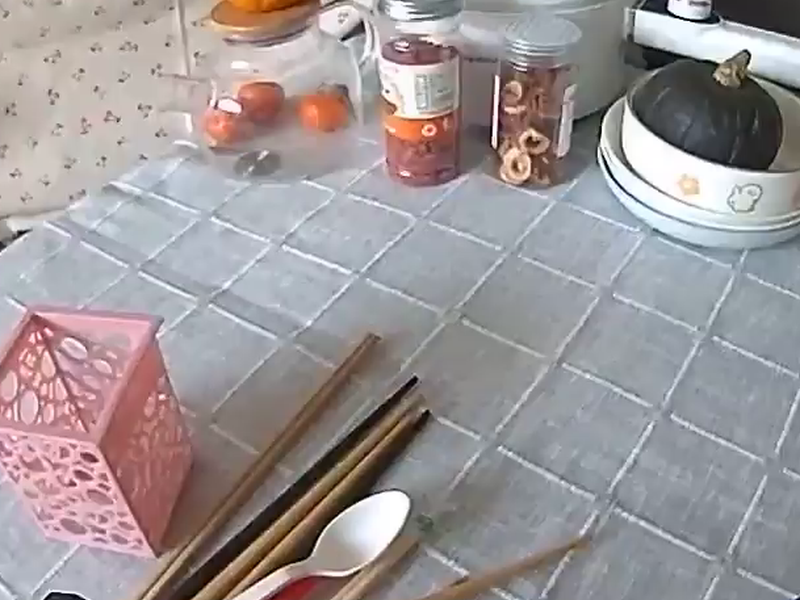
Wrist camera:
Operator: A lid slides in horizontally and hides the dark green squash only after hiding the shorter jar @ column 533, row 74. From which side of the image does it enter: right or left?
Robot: left
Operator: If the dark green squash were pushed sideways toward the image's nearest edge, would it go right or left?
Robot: right
